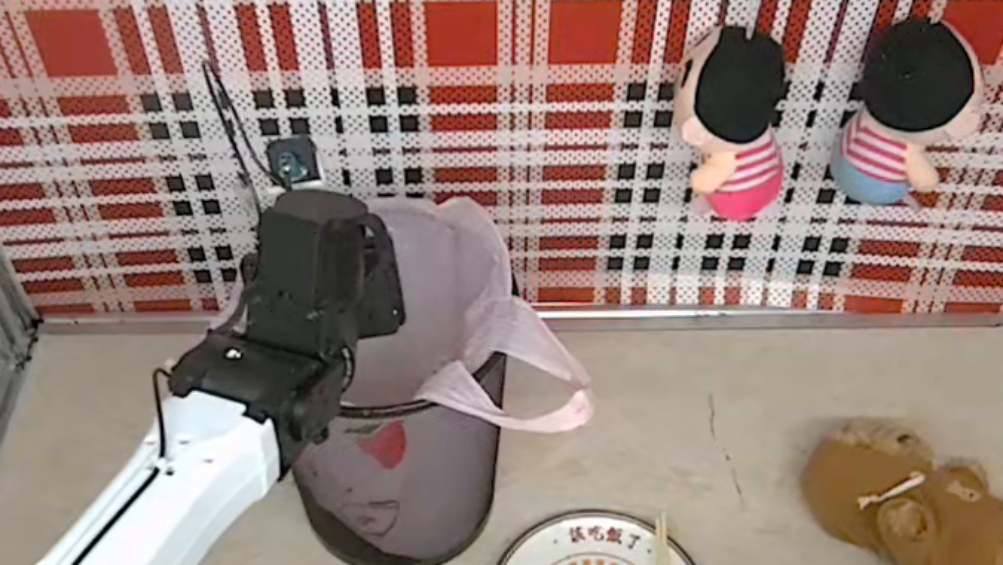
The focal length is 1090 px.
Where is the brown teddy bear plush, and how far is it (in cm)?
(883, 486), 96.6 cm
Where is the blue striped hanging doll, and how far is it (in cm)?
(922, 82), 93.4 cm
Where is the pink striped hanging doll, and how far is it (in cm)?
(733, 78), 96.7 cm
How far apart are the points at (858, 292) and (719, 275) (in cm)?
16.1
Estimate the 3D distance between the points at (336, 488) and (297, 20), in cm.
43.5
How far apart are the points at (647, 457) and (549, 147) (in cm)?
33.6
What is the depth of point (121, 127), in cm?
108.6
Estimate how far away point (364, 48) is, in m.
1.03
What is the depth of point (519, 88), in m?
1.07
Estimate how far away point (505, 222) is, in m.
1.21
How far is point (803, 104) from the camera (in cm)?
108.4
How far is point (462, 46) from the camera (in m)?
1.02
